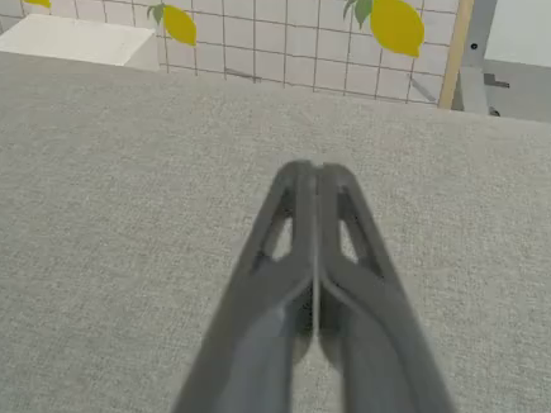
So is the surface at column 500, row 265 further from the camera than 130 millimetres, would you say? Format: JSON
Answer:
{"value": true}
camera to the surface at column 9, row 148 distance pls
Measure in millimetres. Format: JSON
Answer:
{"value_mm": 360}
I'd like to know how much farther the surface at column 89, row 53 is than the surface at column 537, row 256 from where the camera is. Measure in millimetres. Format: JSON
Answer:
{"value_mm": 599}
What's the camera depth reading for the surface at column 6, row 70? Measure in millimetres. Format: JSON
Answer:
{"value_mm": 435}
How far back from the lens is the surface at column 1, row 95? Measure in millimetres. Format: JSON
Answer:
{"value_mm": 408}
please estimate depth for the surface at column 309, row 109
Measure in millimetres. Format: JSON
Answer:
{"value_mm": 415}
